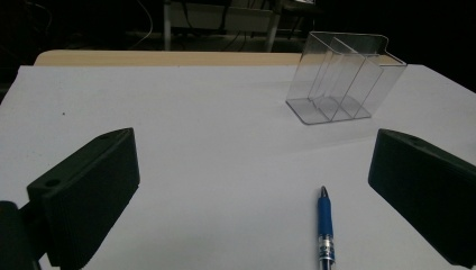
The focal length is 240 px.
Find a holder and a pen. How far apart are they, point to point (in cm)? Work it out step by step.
Holder: at (347, 73), depth ≈ 28.6 cm
Pen: at (325, 223), depth ≈ 20.7 cm
Offset across the image ≈ 15.7 cm
Depth offset = 28.6 - 20.7 = 7.9 cm
Total distance = √(offset across the image² + depth offset²) = √(15.7² + 7.9²) = 17.6 cm
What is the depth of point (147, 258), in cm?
17.3
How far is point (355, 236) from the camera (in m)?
0.213
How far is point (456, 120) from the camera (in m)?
0.408
